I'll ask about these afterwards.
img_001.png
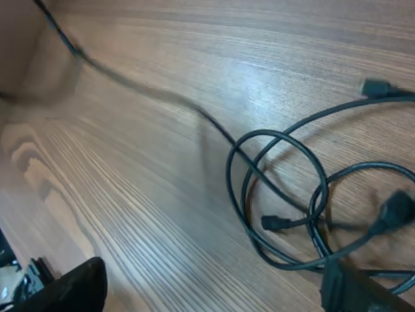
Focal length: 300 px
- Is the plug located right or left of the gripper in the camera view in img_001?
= right
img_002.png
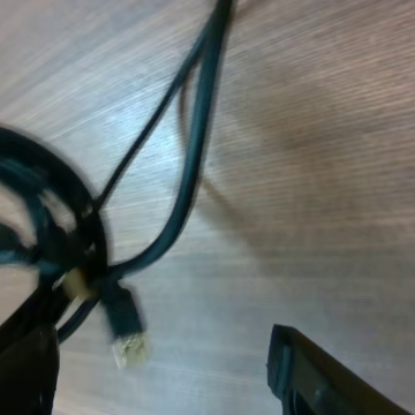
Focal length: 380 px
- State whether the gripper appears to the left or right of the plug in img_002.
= right
